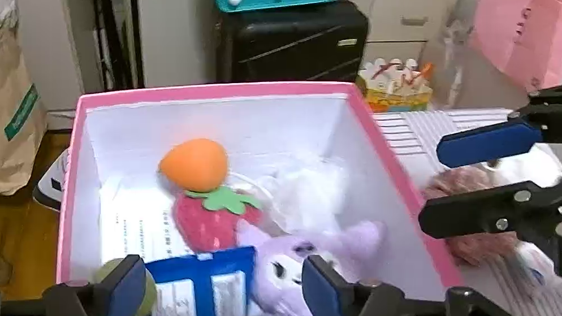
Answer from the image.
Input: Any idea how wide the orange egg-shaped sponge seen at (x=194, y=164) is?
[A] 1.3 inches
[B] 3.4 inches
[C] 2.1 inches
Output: [C]
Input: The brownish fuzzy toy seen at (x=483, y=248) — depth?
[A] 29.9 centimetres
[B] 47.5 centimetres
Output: [A]
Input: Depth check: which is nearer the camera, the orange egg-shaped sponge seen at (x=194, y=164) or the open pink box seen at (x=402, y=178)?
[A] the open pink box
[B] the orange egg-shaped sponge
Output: [A]
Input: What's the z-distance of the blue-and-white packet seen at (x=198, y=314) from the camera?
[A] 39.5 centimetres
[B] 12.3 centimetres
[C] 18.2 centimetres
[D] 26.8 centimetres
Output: [D]
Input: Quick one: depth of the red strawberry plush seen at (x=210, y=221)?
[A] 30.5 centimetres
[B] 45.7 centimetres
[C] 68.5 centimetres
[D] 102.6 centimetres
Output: [A]
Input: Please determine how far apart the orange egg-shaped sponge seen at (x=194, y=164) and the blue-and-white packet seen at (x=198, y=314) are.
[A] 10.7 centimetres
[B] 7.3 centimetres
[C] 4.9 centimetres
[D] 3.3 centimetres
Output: [A]
